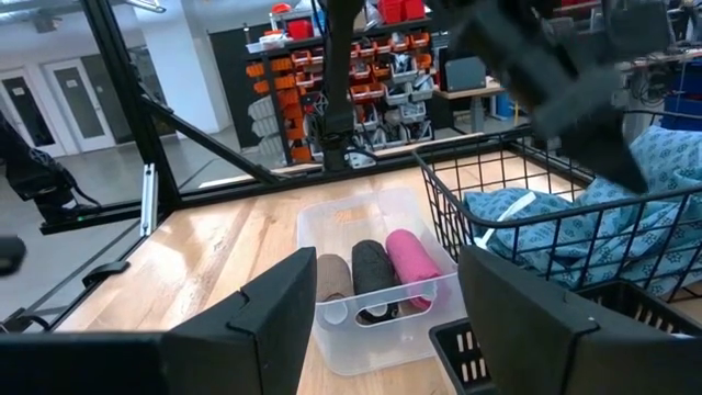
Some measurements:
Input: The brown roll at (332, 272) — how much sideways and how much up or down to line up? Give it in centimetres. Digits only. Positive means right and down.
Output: -3.0, 13.6
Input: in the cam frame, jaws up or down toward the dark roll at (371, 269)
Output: down
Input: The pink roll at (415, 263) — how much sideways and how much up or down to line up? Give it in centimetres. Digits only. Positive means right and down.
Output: 5.1, 12.6
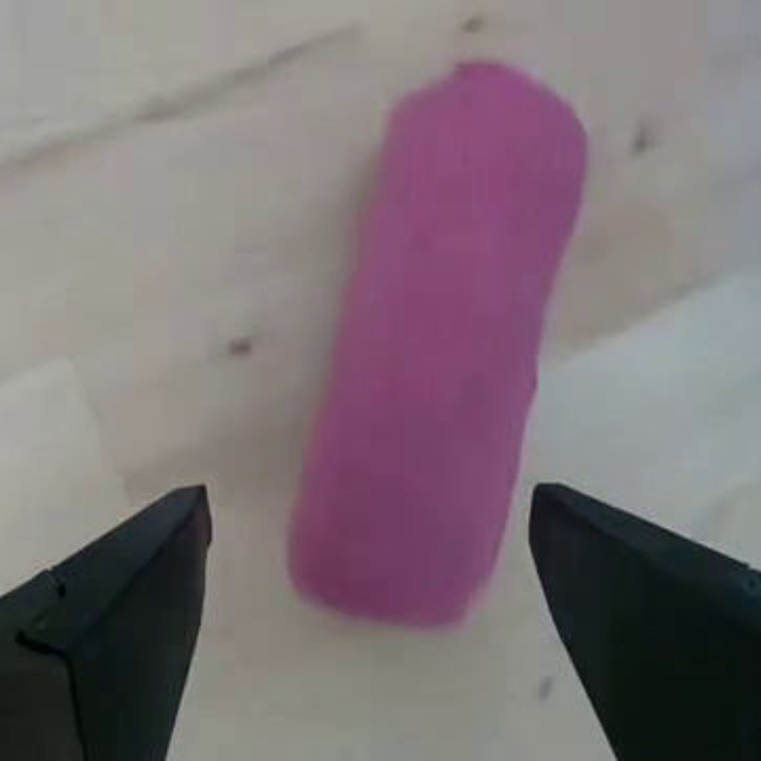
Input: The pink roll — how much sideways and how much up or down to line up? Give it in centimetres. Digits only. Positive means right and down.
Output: 1.8, -1.4
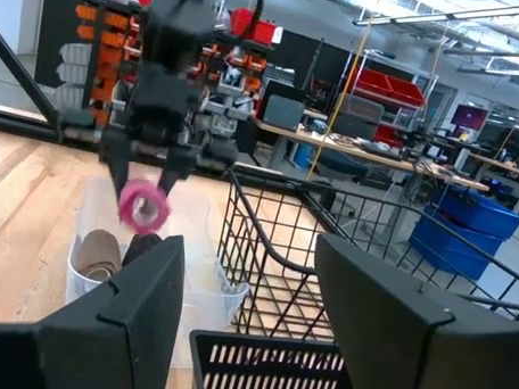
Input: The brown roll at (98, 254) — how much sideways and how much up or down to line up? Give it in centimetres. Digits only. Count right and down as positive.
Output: -11.6, 12.1
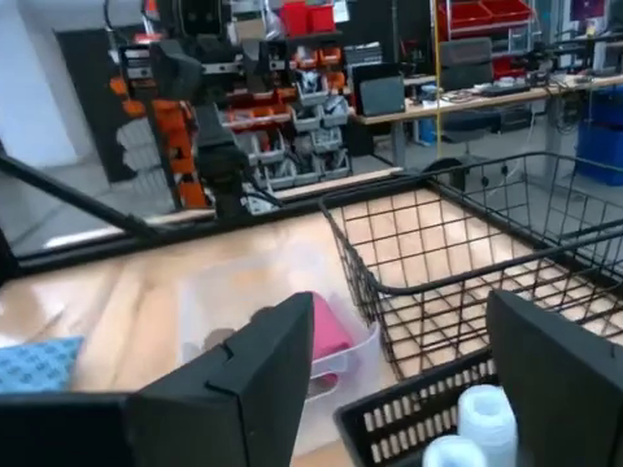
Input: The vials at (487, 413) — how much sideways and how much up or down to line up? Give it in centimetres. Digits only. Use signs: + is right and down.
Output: 6.7, 13.3
